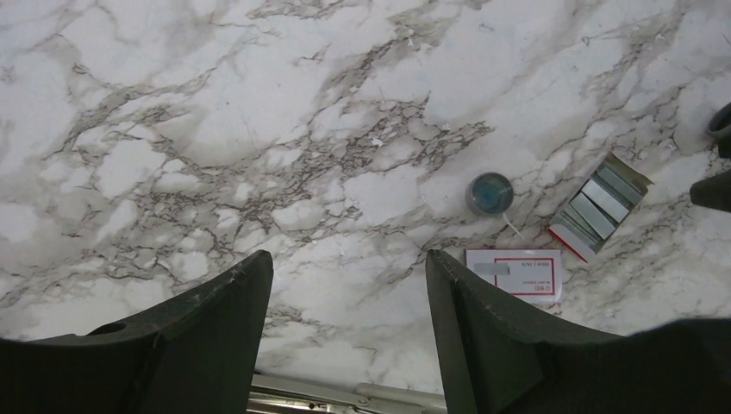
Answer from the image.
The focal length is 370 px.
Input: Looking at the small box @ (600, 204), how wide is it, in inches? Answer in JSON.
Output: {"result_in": 1.6}
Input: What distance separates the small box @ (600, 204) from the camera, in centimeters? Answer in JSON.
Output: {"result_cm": 27.4}
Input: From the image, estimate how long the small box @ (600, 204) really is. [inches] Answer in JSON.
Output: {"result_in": 3.0}
